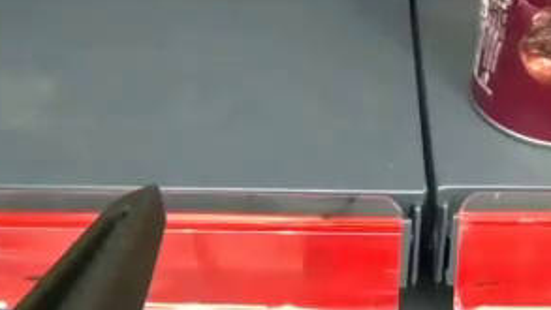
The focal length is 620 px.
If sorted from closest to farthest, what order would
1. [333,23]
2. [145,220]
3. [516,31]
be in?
[145,220], [516,31], [333,23]

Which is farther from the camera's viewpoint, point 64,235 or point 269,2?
point 269,2

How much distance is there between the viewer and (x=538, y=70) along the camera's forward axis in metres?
0.200

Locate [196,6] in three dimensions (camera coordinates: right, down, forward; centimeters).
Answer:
(-3.5, -6.8, 30.1)

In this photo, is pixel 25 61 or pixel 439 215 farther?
pixel 25 61

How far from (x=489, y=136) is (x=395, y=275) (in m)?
0.063

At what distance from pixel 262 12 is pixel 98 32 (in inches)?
2.88

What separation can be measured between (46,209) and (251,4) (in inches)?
5.21

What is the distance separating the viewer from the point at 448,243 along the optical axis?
0.696 ft

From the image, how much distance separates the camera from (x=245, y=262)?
228 mm

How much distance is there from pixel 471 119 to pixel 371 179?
0.049 meters

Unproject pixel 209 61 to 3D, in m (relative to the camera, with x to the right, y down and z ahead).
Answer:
(-0.027, -0.039, 0.272)

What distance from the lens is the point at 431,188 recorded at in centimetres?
21.8

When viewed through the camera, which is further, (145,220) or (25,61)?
(25,61)

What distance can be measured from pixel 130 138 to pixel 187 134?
2.1 cm

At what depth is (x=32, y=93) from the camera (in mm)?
270

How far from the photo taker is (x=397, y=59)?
26.1cm

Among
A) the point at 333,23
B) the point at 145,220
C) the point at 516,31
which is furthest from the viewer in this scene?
the point at 333,23

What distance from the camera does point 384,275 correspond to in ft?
0.723

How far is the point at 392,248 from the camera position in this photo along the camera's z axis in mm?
216

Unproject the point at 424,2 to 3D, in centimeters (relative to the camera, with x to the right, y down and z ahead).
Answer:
(6.9, -7.0, 28.5)

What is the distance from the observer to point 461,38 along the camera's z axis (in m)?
0.266

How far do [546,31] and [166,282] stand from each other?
0.527 feet
